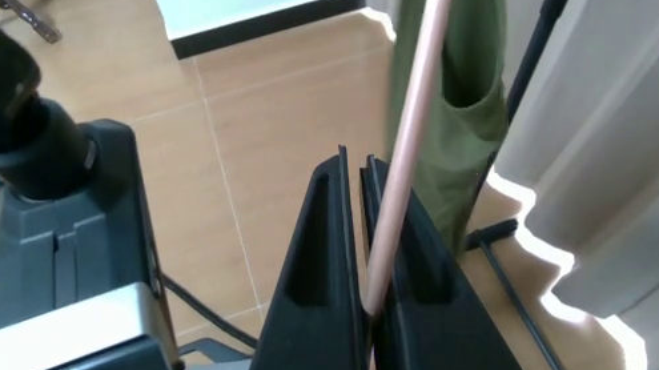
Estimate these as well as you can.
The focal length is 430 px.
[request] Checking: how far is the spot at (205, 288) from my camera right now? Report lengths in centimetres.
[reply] 115.2 centimetres.
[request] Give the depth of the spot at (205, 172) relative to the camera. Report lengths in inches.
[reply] 53.6 inches.
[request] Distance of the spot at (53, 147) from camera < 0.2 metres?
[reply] No.
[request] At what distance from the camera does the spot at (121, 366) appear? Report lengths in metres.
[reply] 0.346 metres.
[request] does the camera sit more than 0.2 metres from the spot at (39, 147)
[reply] Yes.
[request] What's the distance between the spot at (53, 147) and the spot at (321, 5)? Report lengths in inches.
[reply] 59.3 inches.
